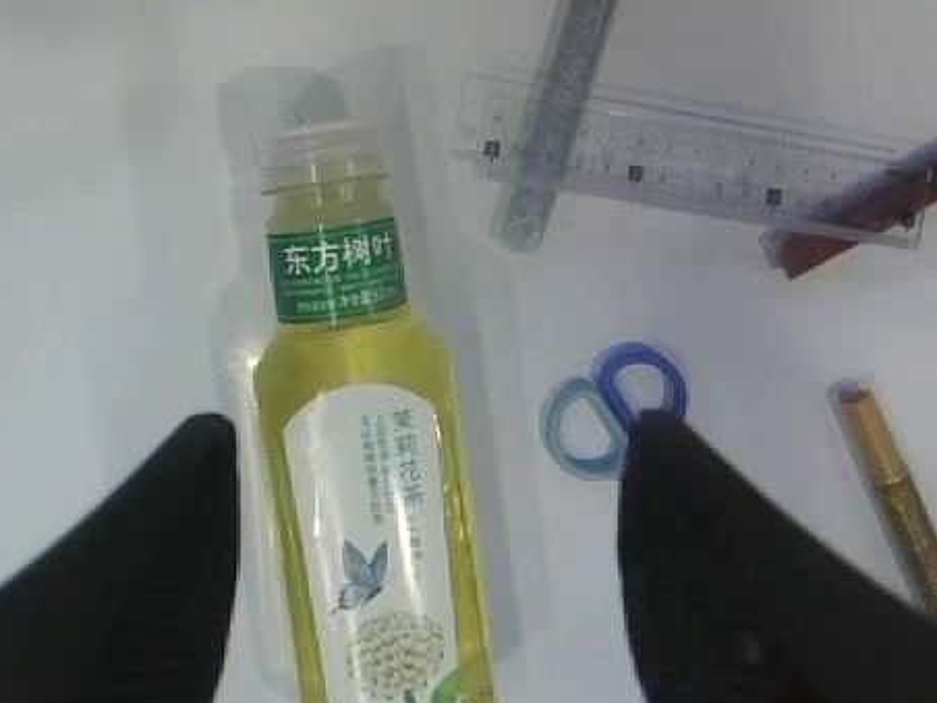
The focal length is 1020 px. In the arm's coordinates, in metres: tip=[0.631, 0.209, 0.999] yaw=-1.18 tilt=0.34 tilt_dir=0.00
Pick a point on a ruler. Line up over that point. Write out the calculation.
Ruler: pixel (712, 160)
Going straight down, the gripper lands at: (340, 293)
Error right in the image ≈ 0.134 m
Error up in the image ≈ 0.039 m
Image right, in the arm's axes = (cos(yaw), sin(yaw)) = (cos(-1.18), sin(-1.18)) = (0.381, -0.925)
Image up, in the arm's axes = (-sin(yaw), cos(yaw)) = (0.925, 0.381)
Move = error right · image right + error up · image up = 0.134 · (0.381, -0.925) + 0.039 · (0.925, 0.381) = (0.087, -0.109) m
Target = tip + move = (0.631, 0.209) + (0.087, -0.109) = (0.718, 0.100) m
Length of the move = √(0.087² + (-0.109)²) = 0.139 m
Lined up to begin with (within 0.02 m)? 0.139 ≥ 0.02, so no
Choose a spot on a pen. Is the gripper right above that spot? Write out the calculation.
Pen: pixel (915, 538)
Going straight down, the gripper lands at: (340, 293)
Error right in the image ≈ 0.207 m
Error up in the image ≈ -0.095 m
Image right, in the arm's axes = (cos(yaw), sin(yaw)) = (cos(-1.18), sin(-1.18)) = (0.381, -0.925)
Image up, in the arm's axes = (-sin(yaw), cos(yaw)) = (0.925, 0.381)
Move = error right · image right + error up · image up = 0.207 · (0.381, -0.925) + (-0.095) · (0.925, 0.381) = (-0.009, -0.228) m
Target = tip + move = (0.631, 0.209) + (-0.009, -0.228) = (0.622, -0.019) m
Length of the move = √((-0.009)² + (-0.228)²) = 0.228 m
Lined up (within 0.02 m)? 0.228 ≥ 0.02, so no
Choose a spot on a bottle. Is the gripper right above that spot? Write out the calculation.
Bottle: pixel (353, 378)
Going straight down, the gripper lands at: (340, 293)
Error right in the image ≈ 0.003 m
Error up in the image ≈ -0.023 m
Image right, in the arm's axes = (cos(yaw), sin(yaw)) = (cos(-1.18), sin(-1.18)) = (0.381, -0.925)
Image up, in the arm's axes = (-sin(yaw), cos(yaw)) = (0.925, 0.381)
Move = error right · image right + error up · image up = 0.003 · (0.381, -0.925) + (-0.023) · (0.925, 0.381) = (-0.020, -0.012) m
Target = tip + move = (0.631, 0.209) + (-0.020, -0.012) = (0.611, 0.197) m
Length of the move = √((-0.020)² + (-0.012)²) = 0.023 m
Lined up (within 0.02 m)? 0.023 ≥ 0.02, so no
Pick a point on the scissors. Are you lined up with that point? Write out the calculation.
Scissors: pixel (602, 392)
Going straight down, the gripper lands at: (340, 293)
Error right in the image ≈ 0.094 m
Error up in the image ≈ -0.042 m
Image right, in the arm's axes = (cos(yaw), sin(yaw)) = (cos(-1.18), sin(-1.18)) = (0.381, -0.925)
Image up, in the arm's axes = (-sin(yaw), cos(yaw)) = (0.925, 0.381)
Move = error right · image right + error up · image up = 0.094 · (0.381, -0.925) + (-0.042) · (0.925, 0.381) = (-0.003, -0.103) m
Target = tip + move = (0.631, 0.209) + (-0.003, -0.103) = (0.628, 0.106) m
Length of the move = √((-0.003)² + (-0.103)²) = 0.103 m
Lined up (within 0.02 m)? 0.103 ≥ 0.02, so no
